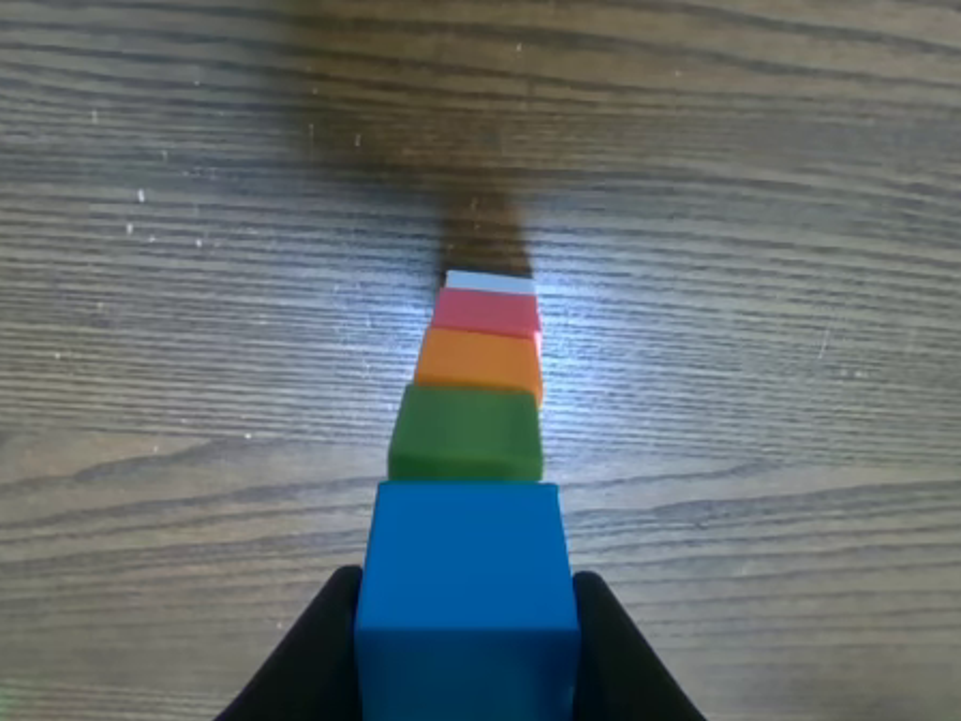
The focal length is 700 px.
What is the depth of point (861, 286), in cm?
20.7
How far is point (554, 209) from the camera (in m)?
0.200
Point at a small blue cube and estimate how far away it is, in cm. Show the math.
Location: (468, 625)
Edges: (357, 621), (575, 621)
Apparent span = 575 - 357 = 218 px
Real span ~ 2.4 cm
Distance from the camera = focal length * real span / apparent span = 700 * 2.4 / 218 = 7.7 cm
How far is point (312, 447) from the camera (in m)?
0.235
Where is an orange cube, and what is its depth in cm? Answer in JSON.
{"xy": [481, 361], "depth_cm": 14.3}
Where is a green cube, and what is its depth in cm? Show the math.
Location: (468, 430)
Edges: (395, 432), (539, 432)
Apparent span = 539 - 395 = 144 px
Real span ~ 2.5 cm
Distance from the camera = focal length * real span / apparent span = 700 * 2.5 / 144 = 12.2 cm
